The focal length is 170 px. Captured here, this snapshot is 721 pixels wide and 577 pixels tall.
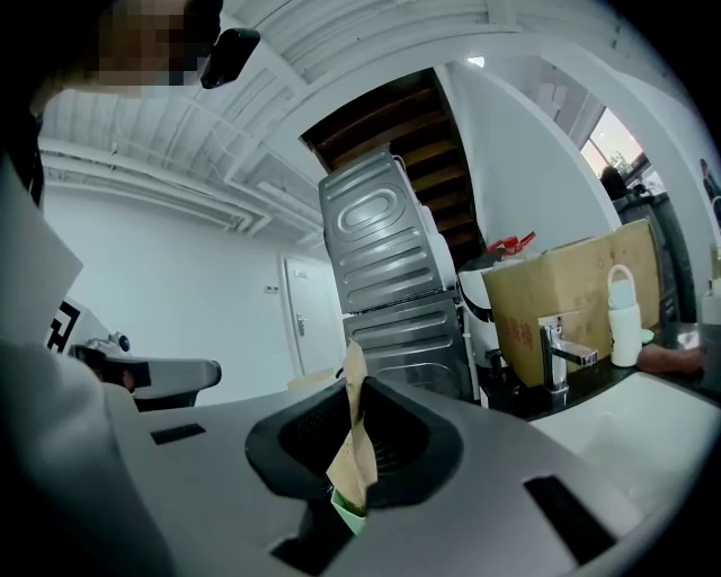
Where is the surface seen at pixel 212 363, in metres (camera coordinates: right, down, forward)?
(-0.134, 0.065, 0.118)

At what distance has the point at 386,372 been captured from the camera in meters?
0.679

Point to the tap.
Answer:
[562,353]

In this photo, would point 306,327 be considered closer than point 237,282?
No

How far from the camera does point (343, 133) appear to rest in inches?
45.85

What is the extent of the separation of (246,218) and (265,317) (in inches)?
46.70

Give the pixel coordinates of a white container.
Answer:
(622, 322)

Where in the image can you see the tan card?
(350, 445)

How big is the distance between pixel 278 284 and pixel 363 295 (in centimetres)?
184.1

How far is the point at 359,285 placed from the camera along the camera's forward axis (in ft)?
2.484

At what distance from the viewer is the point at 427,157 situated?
1270 millimetres

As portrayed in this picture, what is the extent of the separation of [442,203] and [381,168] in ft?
4.127

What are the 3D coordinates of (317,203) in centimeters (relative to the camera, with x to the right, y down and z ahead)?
(-60.9, -122.0, 216.3)

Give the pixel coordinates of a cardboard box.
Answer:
(576, 276)

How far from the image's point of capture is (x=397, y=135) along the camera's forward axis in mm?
1164

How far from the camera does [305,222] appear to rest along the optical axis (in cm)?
220.4

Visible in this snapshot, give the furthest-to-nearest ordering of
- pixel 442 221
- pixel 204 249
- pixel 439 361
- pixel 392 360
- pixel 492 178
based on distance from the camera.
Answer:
1. pixel 442 221
2. pixel 204 249
3. pixel 492 178
4. pixel 392 360
5. pixel 439 361

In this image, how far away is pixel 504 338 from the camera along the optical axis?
2.008 ft

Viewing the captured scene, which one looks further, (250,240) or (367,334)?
(250,240)

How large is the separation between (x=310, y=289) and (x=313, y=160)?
1839 mm

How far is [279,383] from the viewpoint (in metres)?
1.807
